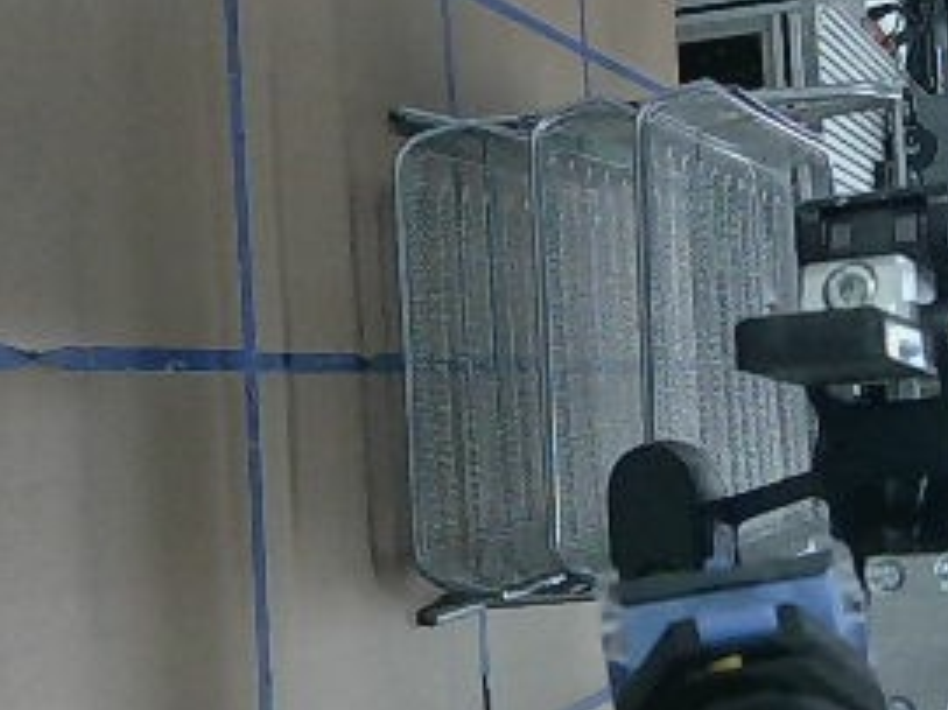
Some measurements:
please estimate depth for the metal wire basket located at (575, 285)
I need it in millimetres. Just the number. 910
